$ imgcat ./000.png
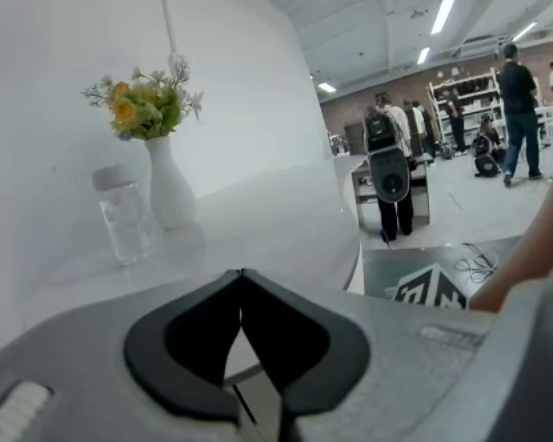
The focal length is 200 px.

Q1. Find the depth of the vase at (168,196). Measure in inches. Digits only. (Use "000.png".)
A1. 15.4

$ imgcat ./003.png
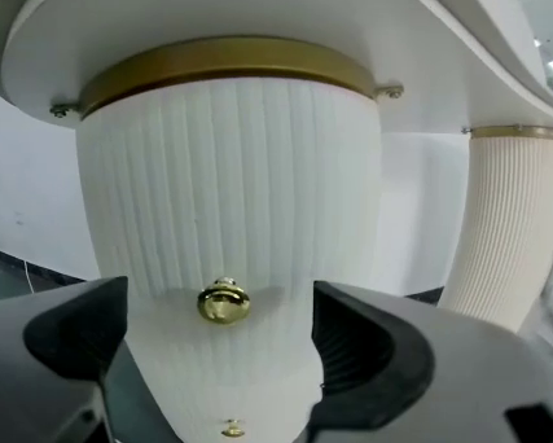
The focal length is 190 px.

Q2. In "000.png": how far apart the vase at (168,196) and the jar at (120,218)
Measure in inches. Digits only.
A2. 6.3

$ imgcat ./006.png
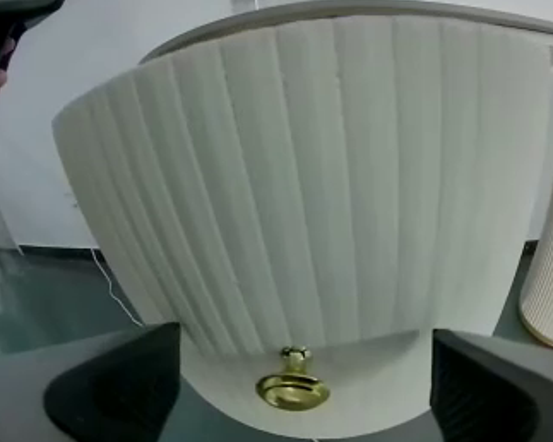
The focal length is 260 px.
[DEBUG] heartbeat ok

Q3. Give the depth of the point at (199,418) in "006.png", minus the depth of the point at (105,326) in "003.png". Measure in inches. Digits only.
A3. 23.1

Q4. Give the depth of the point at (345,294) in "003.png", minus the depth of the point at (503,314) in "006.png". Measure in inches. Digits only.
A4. -22.2

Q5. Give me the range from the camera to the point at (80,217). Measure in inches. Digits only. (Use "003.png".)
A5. 24.2

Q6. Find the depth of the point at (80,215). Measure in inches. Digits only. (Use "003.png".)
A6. 24.1

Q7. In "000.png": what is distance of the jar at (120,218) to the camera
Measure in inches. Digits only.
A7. 9.5

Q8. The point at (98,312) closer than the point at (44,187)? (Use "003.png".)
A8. Yes

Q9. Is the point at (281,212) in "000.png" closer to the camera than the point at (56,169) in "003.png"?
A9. Yes

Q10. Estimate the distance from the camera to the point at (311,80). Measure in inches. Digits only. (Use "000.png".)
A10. 85.2

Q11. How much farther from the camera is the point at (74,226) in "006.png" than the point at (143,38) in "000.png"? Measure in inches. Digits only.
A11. 36.4

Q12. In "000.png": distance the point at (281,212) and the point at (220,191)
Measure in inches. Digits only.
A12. 20.3

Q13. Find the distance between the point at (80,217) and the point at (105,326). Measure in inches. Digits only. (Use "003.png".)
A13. 39.1

